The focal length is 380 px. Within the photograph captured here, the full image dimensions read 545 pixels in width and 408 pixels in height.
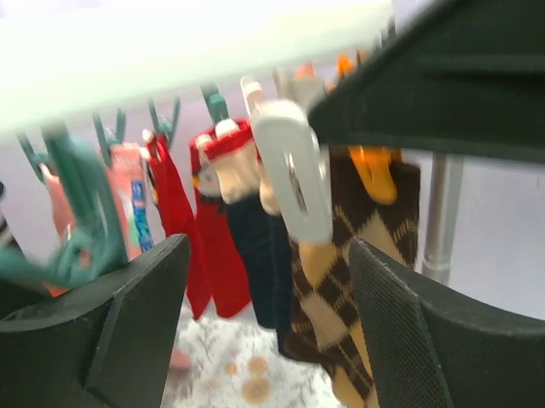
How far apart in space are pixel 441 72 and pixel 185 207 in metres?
0.32

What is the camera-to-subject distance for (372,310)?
0.11 m

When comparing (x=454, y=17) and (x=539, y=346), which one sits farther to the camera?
(x=454, y=17)

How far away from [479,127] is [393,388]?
72 mm

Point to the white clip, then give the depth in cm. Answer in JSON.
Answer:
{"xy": [292, 178], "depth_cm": 12.8}

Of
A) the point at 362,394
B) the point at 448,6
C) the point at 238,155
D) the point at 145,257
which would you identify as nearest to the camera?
the point at 448,6

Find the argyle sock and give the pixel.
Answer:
(326,309)

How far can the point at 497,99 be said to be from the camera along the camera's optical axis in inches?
3.91

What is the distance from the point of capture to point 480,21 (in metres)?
0.10

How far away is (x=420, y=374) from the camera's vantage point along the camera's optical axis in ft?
0.25

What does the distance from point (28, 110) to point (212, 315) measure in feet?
2.05

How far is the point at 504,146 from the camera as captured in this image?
4.03 inches

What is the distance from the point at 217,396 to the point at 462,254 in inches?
14.91

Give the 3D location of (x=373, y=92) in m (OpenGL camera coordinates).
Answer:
(0.029, 0.031, -0.107)

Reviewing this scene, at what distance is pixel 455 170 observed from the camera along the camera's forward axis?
0.28 metres

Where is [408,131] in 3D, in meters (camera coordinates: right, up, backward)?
(0.039, 0.021, -0.109)

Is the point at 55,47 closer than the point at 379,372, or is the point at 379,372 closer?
the point at 55,47

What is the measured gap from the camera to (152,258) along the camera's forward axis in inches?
4.46

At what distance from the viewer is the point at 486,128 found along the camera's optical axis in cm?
10.3
